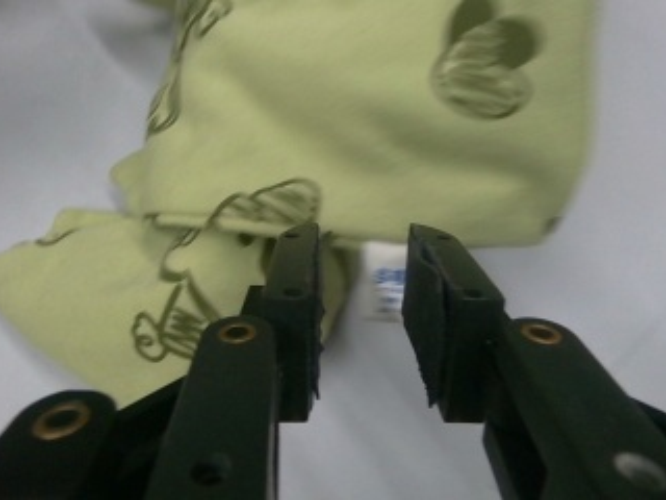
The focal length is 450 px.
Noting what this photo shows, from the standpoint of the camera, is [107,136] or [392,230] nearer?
[392,230]

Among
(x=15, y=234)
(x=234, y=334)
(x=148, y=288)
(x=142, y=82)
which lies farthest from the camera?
(x=142, y=82)

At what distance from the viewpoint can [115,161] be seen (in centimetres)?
20.2

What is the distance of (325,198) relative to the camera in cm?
12.0

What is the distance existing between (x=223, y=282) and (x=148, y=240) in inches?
1.63

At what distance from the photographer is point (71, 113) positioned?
21.6cm

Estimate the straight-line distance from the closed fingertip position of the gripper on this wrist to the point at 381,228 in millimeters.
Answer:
14

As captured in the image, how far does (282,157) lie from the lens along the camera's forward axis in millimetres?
135

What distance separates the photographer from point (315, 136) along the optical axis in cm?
13.4

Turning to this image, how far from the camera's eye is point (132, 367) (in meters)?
0.139

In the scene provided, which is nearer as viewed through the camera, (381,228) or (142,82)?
(381,228)

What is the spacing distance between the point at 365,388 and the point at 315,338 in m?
0.082

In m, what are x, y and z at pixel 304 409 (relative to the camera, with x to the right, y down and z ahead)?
(-0.005, 0.028, 0.078)

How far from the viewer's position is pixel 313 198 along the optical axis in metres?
0.119

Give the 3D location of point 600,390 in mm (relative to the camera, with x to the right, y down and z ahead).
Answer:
(34, 18, 57)

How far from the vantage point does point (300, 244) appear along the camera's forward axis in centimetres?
9.2

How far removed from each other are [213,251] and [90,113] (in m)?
0.142

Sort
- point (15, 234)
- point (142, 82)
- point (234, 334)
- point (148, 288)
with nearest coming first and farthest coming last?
point (234, 334) < point (148, 288) < point (15, 234) < point (142, 82)

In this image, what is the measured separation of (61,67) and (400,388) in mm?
229

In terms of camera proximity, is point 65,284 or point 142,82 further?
point 142,82

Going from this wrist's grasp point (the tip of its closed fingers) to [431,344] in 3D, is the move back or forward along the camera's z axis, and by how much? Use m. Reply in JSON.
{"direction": "back", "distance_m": 0.030}

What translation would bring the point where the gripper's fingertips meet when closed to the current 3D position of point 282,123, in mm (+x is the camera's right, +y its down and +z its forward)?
(-23, -44, 23)

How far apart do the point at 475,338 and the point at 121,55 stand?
237mm

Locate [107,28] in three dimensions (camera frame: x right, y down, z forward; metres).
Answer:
(-0.122, -0.120, 0.241)

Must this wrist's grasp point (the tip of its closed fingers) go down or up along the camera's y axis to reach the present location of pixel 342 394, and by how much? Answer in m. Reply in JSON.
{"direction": "down", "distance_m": 0.043}

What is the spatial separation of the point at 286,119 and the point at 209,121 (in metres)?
0.025

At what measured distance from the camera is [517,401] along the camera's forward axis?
6.3 cm
